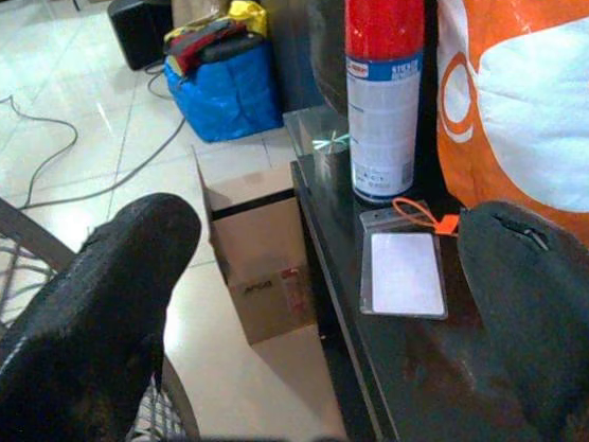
Query: Find the true width of the white card @ 406,275. Answer in cm.
Result: 5.3
Query: What's the distance from my viewpoint to the white card @ 406,275 in cm?
Result: 34.1
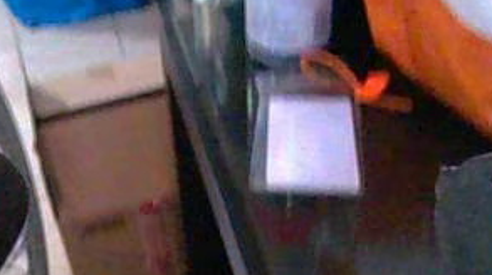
Query: What's the distance from my viewpoint to the white card in cm?
Result: 41.6
